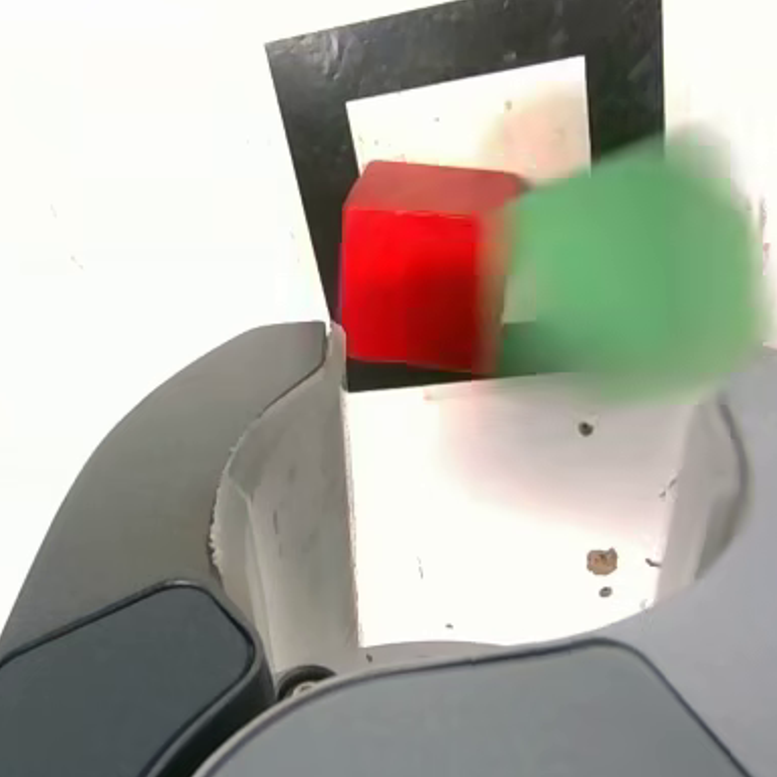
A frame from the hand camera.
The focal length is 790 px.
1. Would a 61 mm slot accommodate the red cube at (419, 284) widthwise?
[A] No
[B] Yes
[B] Yes
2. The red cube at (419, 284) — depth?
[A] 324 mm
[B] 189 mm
[B] 189 mm
